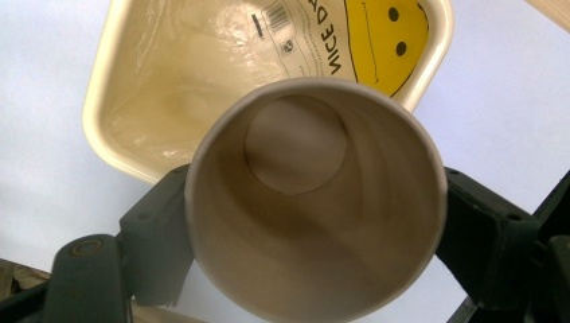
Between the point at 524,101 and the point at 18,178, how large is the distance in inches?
21.52

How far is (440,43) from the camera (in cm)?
14.6

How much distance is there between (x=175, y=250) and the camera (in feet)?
0.233

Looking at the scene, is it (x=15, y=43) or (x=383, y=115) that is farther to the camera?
(x=15, y=43)

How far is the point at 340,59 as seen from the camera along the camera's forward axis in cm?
22.3

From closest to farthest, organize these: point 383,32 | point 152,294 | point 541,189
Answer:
1. point 152,294
2. point 383,32
3. point 541,189

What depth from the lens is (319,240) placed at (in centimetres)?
10.8

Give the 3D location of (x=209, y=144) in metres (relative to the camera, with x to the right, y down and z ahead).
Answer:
(-0.018, -0.004, 0.069)

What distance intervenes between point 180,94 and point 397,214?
0.241m

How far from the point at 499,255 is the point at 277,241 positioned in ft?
0.218

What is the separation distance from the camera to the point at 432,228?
7.6 centimetres

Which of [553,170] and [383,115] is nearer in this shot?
[383,115]

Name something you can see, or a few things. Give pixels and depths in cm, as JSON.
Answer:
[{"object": "yellow smiley label", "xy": [382, 34], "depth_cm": 18.5}, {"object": "bin", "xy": [100, 86], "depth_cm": 14.6}, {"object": "cup", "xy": [296, 276], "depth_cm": 9.2}]

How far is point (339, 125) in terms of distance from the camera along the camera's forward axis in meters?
0.142

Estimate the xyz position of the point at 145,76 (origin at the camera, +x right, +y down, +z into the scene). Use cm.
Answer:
(-8.9, -5.4, 18.6)

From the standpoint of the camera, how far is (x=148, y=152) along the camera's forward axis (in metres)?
0.177

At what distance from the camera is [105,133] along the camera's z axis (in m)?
0.156

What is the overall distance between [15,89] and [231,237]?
314 millimetres
